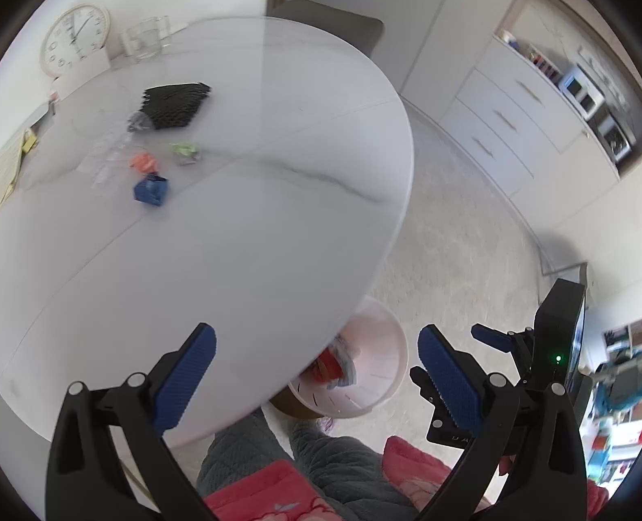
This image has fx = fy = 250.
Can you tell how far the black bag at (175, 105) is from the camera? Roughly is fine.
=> It's about 29 cm away.
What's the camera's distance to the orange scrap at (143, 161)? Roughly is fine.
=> Approximately 25 cm.
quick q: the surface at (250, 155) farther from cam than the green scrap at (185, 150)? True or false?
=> True
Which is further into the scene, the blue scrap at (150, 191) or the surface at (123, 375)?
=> The farther one is the blue scrap at (150, 191).
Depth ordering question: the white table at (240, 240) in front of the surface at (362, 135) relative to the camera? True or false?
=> True
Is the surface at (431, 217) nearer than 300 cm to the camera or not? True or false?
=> True
